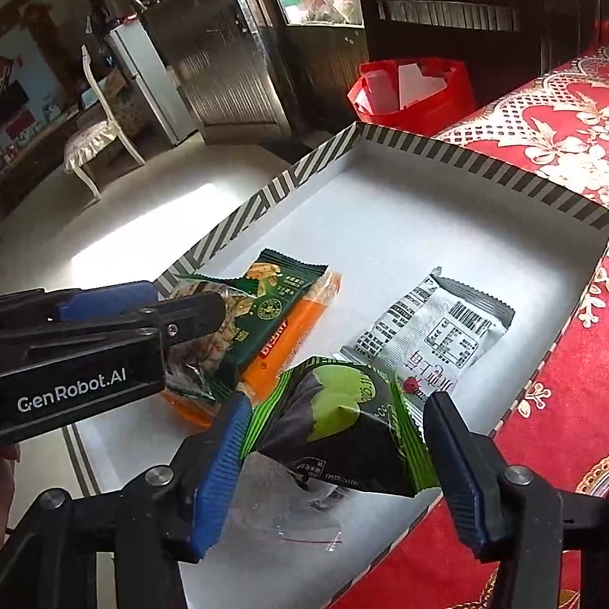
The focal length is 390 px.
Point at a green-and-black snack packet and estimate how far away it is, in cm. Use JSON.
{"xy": [348, 428], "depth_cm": 11.3}
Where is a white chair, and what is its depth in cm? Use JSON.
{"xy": [99, 136], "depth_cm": 209.9}
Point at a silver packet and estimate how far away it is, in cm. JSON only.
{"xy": [435, 335], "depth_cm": 18.7}
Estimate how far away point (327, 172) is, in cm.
30.9
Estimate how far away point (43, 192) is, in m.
3.10
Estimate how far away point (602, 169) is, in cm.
25.0
